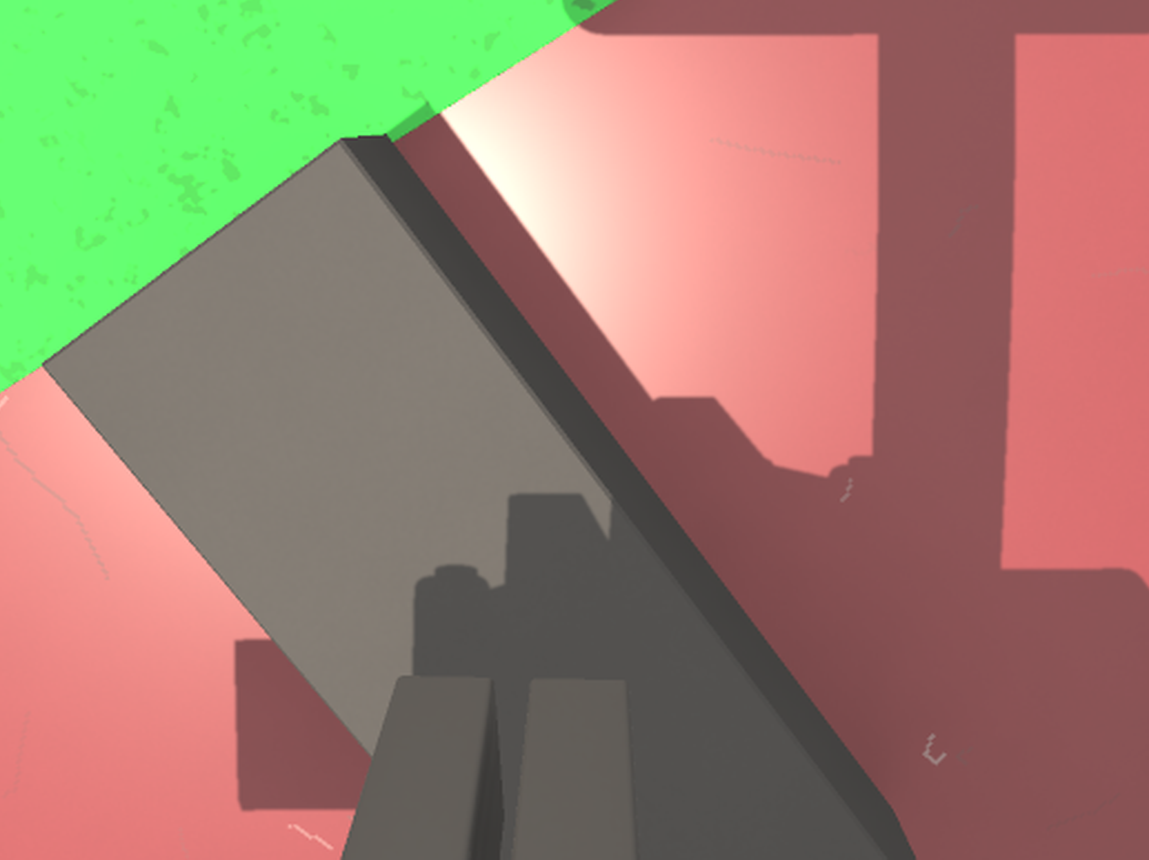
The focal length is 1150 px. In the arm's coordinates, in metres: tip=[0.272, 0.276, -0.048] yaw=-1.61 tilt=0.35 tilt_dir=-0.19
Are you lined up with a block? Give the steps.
Block: at (450, 507)
Spot straight below the gripper: (530, 592)
Gap right in the image ≈ -0.009 m
Gap up in the image ≈ 0.011 m
Image right, in the arm's axes = (cos(yaw), sin(yaw)) = (cos(-1.61), sin(-1.61)) = (-0.039, -0.999)
Image up, in the arm's axes = (-sin(yaw), cos(yaw)) = (0.999, -0.039)
Move = gap right · image right + gap up · image up = -0.009 · (-0.039, -0.999) + 0.011 · (0.999, -0.039) = (0.011, 0.009) m
Target = tip + move = (0.272, 0.276) + (0.011, 0.009) = (0.283, 0.285) m
Length of the move = √(0.011² + 0.009²) = 0.014 m
Lined up (within 0.02 m)? 0.014 < 0.02, so yes
